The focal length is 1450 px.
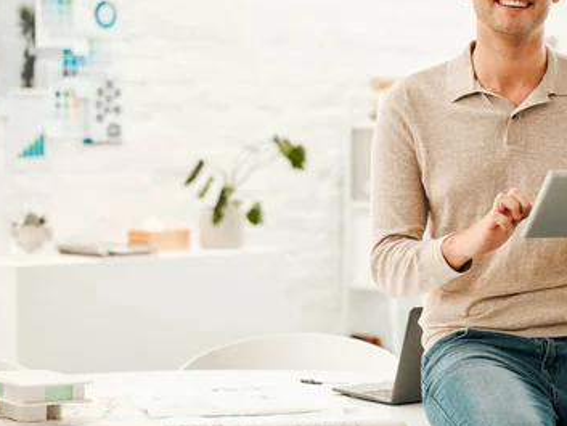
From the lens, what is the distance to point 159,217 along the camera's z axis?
594cm

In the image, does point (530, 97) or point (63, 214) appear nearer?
point (530, 97)

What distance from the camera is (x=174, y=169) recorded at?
19.7 feet

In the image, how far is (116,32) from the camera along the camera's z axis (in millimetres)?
5770

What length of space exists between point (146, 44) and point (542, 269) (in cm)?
357

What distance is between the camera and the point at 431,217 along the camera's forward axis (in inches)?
107

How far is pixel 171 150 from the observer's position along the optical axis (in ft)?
19.6

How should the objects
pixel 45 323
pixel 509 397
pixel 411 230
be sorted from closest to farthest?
1. pixel 509 397
2. pixel 411 230
3. pixel 45 323

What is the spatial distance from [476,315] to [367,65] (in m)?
4.22

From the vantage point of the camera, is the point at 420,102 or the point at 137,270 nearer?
the point at 420,102

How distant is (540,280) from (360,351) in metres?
0.78

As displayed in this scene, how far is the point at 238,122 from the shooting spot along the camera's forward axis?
6.22 meters

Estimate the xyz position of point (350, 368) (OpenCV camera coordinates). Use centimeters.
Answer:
(15, 35, 326)

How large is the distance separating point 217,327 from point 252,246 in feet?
1.95

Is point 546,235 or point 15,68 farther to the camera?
point 15,68

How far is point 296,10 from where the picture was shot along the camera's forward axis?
21.1 feet

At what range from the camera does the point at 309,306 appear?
257 inches

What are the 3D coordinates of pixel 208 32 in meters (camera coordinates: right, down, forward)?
(-0.32, -0.75, 6.11)

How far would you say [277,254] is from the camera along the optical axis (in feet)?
18.8

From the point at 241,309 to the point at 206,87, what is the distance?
1.04 m

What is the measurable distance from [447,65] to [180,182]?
333 cm

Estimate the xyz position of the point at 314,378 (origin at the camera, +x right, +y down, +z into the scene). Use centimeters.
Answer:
(6, 32, 286)

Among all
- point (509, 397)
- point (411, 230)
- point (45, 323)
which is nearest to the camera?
point (509, 397)
